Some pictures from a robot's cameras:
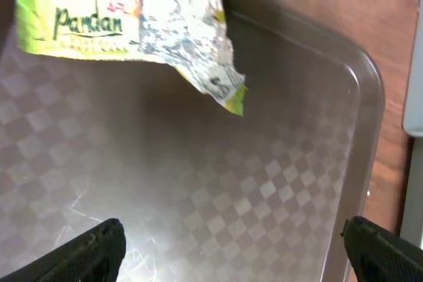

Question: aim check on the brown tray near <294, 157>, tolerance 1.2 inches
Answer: no

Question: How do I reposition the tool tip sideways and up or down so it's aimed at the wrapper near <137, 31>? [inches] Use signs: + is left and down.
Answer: 2.5, -2.5

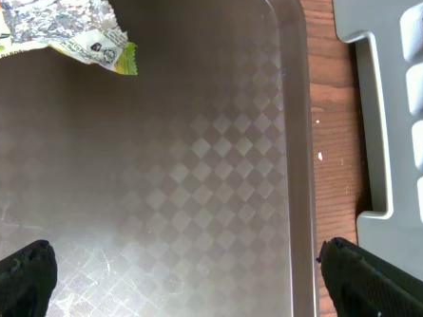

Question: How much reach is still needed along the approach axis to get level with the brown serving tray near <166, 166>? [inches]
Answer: 4.9

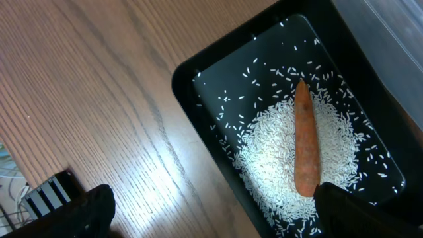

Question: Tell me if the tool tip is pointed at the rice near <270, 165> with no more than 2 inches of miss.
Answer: no

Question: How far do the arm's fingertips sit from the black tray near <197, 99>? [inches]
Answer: 7.1

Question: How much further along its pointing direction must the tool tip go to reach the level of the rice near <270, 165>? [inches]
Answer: 5.4

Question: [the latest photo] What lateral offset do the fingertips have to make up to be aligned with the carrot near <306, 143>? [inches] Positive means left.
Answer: -4.0

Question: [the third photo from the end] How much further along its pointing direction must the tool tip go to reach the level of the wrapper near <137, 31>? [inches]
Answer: 4.6

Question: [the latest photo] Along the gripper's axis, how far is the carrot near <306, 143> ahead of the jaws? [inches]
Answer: 5.1

